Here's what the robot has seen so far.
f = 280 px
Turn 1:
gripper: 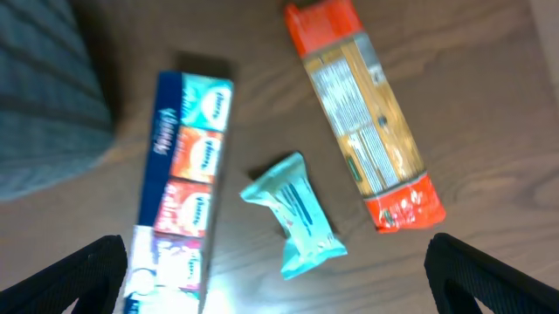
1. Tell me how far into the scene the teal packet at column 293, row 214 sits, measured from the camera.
About 30.3 cm.
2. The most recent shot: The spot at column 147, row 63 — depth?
Roughly 32.8 cm.
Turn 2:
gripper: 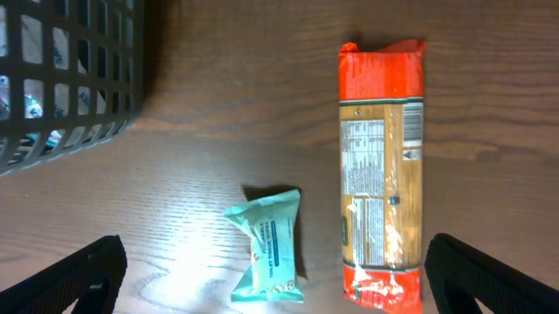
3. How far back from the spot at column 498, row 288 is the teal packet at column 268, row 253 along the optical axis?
By about 23.8 cm.
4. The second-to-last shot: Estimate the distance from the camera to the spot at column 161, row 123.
Roughly 27.6 cm.
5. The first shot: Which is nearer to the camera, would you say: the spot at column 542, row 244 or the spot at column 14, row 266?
Closer: the spot at column 14, row 266
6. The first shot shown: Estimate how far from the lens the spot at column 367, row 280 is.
Depth: 36.2 cm.
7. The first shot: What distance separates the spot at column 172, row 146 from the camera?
Looks like 27.6 cm.
